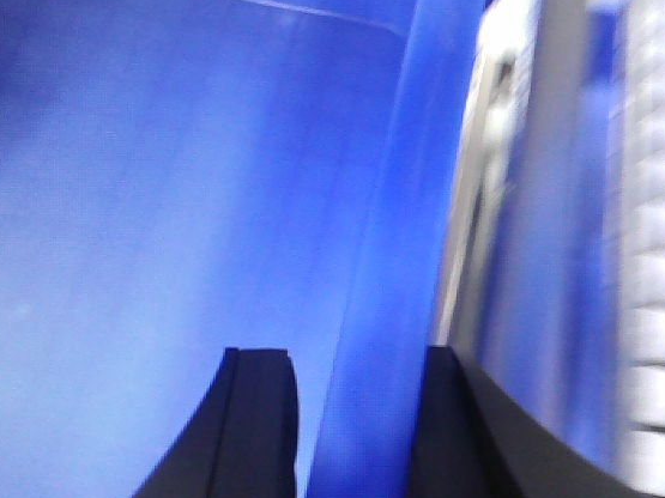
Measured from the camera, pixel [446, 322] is 30 cm away.
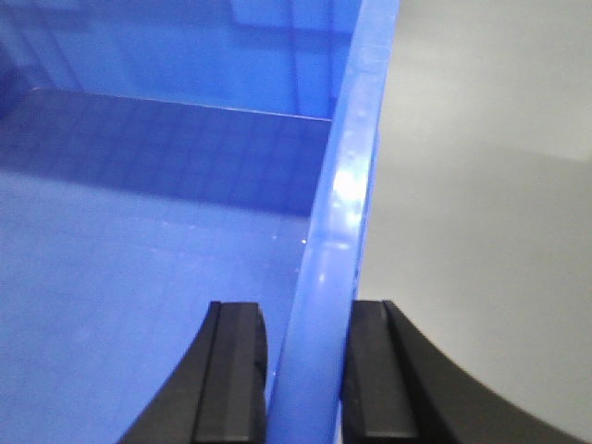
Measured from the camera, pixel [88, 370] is 27 cm away.
